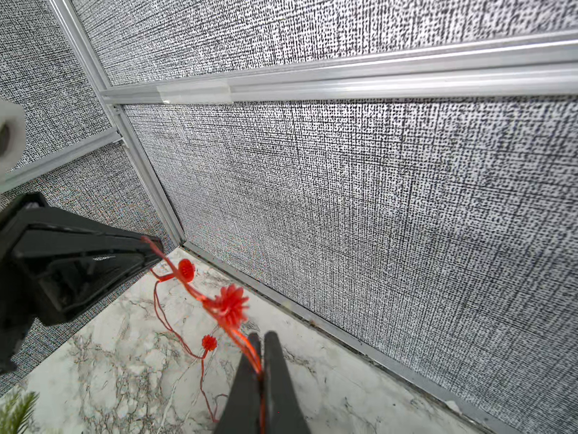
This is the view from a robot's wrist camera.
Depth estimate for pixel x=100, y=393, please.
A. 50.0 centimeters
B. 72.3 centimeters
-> A.
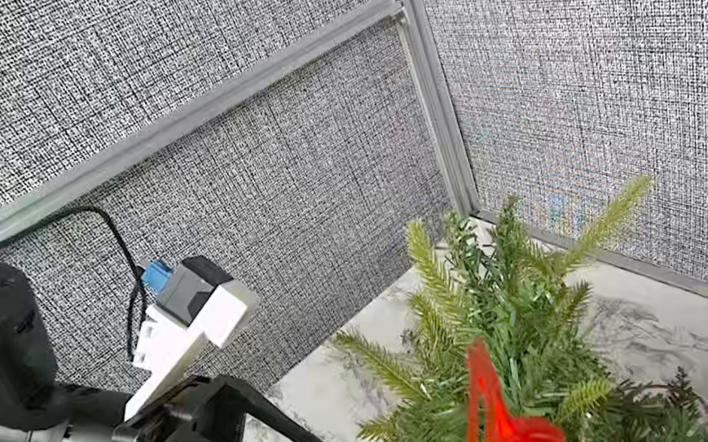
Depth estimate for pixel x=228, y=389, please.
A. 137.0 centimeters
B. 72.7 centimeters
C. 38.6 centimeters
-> C.
